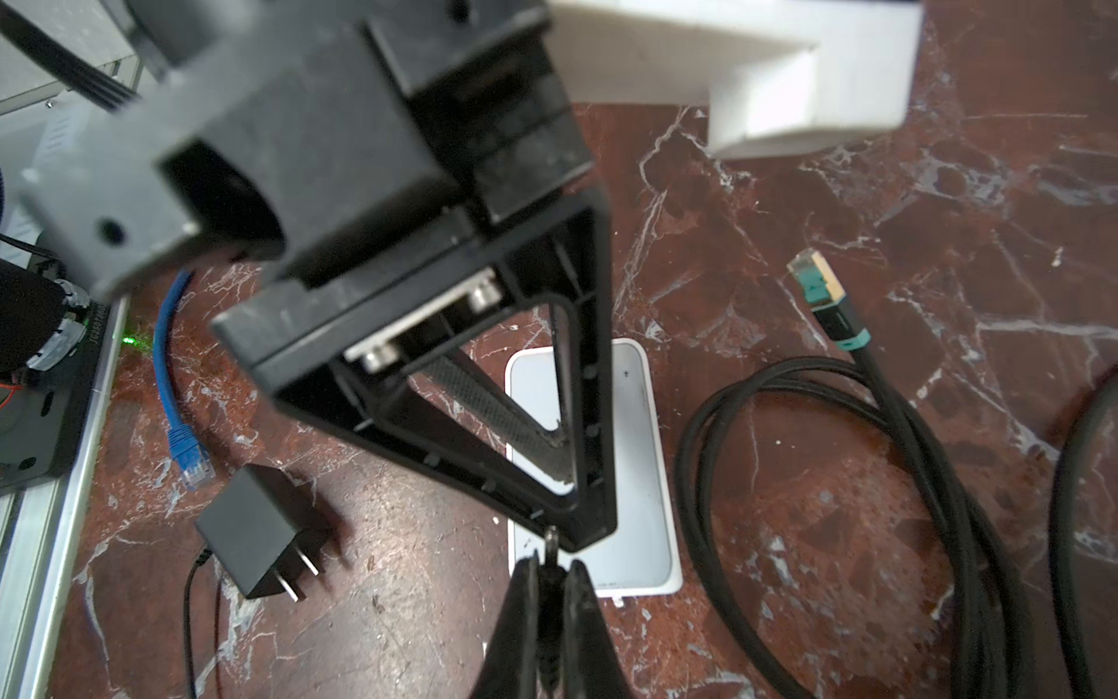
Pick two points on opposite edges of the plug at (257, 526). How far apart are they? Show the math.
True span ~ 5.4 cm
Opposite edges: (223, 489), (300, 575)
Span in the image = sqrt((300 - 223)**2 + (575 - 489)**2) = 115 px
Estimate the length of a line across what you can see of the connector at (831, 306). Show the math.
True span ~ 4.5 cm
Opposite edges: (800, 253), (856, 349)
Span in the image = sqrt((856 - 800)**2 + (349 - 253)**2) = 111 px
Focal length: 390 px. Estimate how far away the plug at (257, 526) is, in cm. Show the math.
Distance from the camera = focal length * true span / span in the image = 390 * 5.4 / 115 = 18.3 cm
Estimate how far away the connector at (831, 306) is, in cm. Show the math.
Distance from the camera = focal length * true span / span in the image = 390 * 4.5 / 111 = 15.8 cm
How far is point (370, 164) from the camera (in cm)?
4.5
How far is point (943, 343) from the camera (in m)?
0.193
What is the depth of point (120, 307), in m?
0.282
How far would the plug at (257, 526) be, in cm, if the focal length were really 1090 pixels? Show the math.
Distance from the camera = focal length * true span / span in the image = 1090 * 5.4 / 115 = 51.2 cm
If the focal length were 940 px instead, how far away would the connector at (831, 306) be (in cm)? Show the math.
Distance from the camera = focal length * true span / span in the image = 940 * 4.5 / 111 = 38.1 cm
